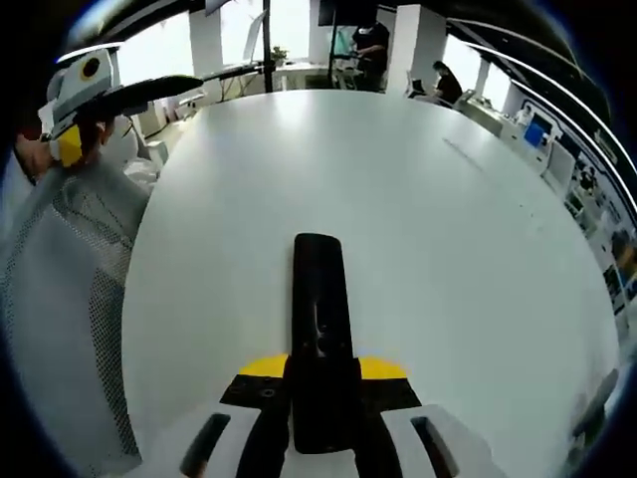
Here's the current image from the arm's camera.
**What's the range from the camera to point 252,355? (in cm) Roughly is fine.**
I'd say 12 centimetres.

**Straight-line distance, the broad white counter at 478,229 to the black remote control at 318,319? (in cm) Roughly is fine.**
The distance is about 22 centimetres.

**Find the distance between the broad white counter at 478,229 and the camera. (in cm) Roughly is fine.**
Roughly 20 centimetres from the viewpoint.

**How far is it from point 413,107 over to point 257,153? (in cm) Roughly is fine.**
I get 61 centimetres.

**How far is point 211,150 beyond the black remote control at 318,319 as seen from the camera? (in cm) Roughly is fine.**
16 centimetres.

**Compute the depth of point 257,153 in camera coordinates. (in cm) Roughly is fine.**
It's 27 centimetres away.

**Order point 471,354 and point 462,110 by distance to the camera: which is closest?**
That would be point 471,354.

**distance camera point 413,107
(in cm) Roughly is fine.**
It's roughly 54 centimetres from the lens.

